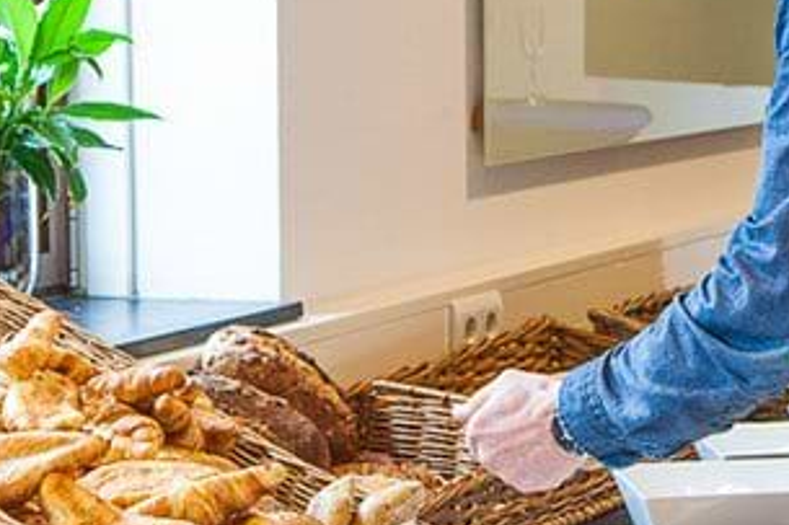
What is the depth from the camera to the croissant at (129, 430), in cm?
234.6
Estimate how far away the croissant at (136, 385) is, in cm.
241.8
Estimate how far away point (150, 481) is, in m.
2.256
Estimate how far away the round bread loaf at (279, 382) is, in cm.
271.8
